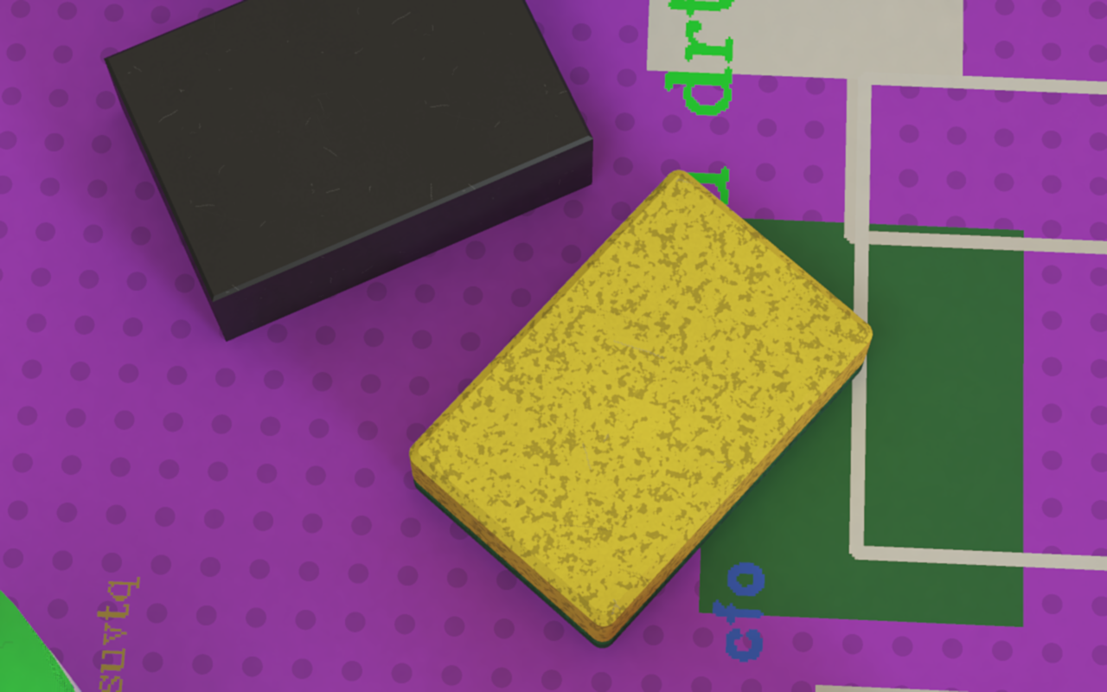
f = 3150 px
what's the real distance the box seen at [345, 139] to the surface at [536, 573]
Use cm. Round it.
10
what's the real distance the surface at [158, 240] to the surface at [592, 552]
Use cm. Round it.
13
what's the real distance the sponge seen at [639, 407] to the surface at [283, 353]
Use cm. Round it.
8
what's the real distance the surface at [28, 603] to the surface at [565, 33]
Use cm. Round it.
17
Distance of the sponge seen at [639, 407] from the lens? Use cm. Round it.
66
